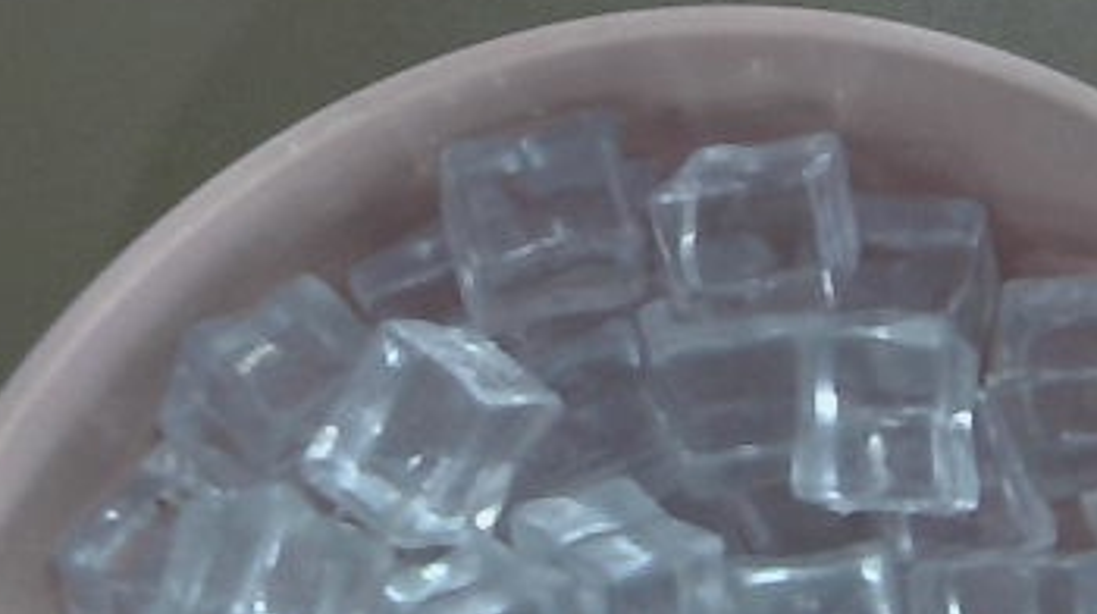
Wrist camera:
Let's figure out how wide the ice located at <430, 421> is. 2.5 cm.
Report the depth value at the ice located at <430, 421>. 19.0 cm.
